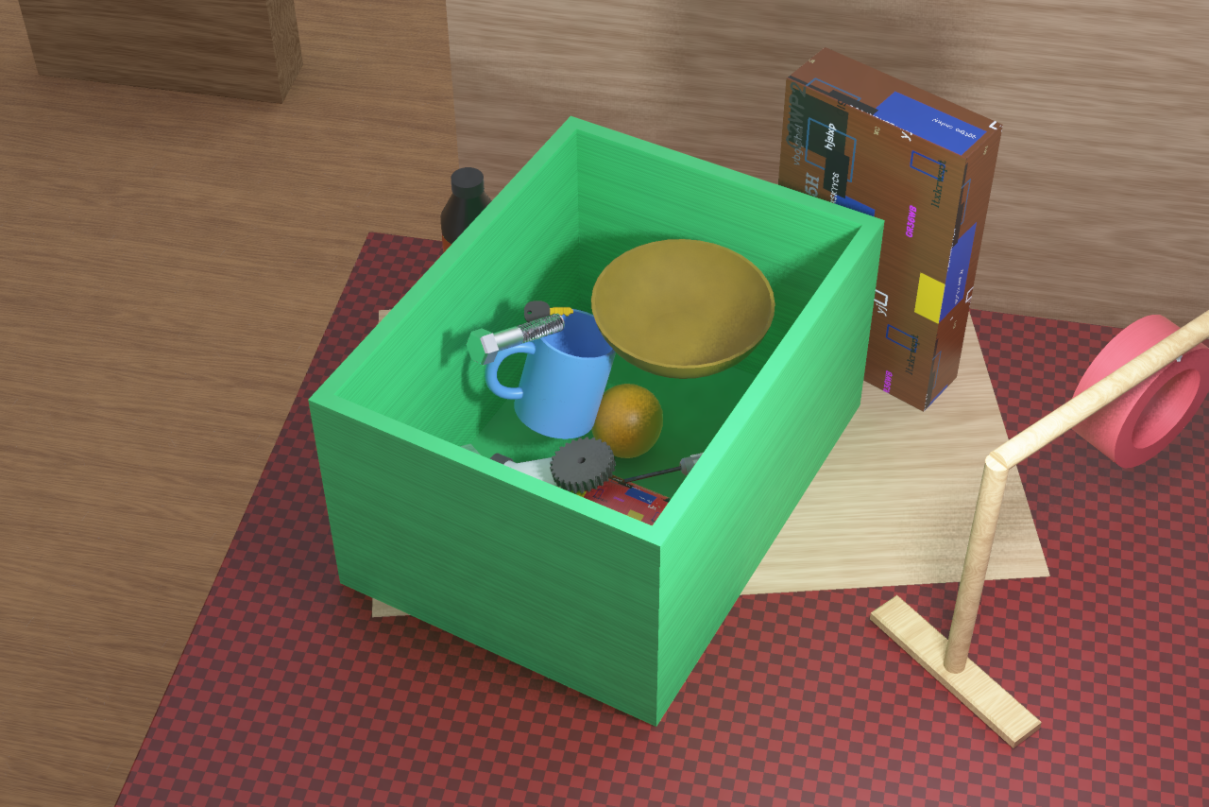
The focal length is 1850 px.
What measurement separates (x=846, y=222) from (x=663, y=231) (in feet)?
0.616

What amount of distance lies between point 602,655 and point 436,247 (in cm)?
57.9

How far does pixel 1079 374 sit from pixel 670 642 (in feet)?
1.792

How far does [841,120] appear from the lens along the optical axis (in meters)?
1.541

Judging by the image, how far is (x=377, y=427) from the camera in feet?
4.506

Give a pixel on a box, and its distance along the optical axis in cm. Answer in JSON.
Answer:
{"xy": [918, 197], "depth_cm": 153.5}

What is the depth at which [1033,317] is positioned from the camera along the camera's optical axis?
1773 mm

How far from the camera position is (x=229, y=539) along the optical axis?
254.0 centimetres

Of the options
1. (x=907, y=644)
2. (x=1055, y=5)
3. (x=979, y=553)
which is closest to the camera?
(x=979, y=553)

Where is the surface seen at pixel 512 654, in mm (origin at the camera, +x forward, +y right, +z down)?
(1487, -74, 202)

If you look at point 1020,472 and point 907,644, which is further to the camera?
point 1020,472

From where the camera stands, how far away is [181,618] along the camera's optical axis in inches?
96.25

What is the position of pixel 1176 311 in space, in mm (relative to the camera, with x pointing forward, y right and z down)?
(2190, 678, -109)

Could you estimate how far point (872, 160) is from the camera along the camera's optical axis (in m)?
1.544

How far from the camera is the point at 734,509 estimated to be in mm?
1431

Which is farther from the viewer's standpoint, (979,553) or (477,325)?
(477,325)

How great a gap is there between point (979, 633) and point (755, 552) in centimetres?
19.4

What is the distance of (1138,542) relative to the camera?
1.577 m

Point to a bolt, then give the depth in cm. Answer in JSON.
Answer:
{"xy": [495, 343], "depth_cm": 149.4}
